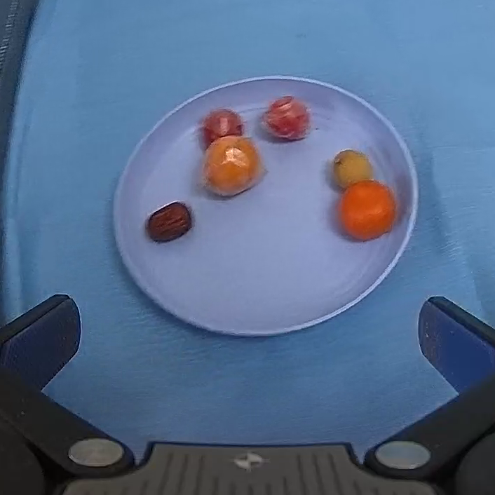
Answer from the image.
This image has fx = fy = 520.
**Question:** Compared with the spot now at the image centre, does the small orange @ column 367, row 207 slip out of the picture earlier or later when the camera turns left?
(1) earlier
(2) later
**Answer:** 1

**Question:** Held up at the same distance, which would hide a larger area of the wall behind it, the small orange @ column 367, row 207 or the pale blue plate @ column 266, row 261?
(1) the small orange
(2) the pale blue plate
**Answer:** 2

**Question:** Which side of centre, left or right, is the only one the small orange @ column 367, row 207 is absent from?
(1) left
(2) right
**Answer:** 1

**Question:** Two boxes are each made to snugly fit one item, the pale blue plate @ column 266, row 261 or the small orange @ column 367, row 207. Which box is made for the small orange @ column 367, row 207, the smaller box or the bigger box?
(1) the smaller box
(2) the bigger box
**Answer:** 1

